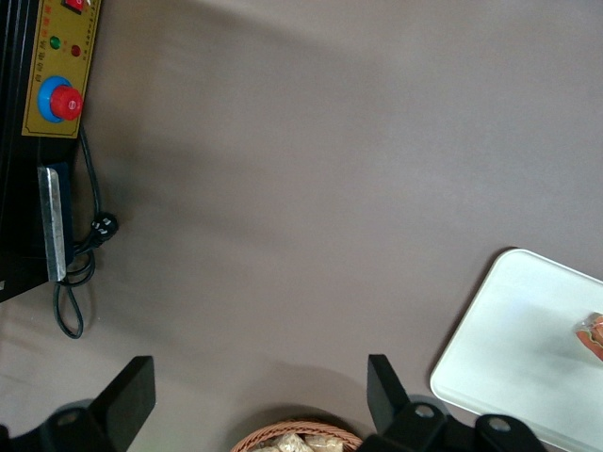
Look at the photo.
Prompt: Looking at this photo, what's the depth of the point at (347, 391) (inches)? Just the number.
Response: 22.0

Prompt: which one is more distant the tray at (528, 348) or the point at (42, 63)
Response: tray at (528, 348)

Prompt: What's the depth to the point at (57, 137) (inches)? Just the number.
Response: 17.8

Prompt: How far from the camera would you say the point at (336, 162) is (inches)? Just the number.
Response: 19.3

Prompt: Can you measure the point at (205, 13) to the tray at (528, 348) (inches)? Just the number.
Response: 25.2

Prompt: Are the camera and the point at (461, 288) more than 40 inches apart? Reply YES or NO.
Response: NO

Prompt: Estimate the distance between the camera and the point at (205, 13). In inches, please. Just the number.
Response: 18.3

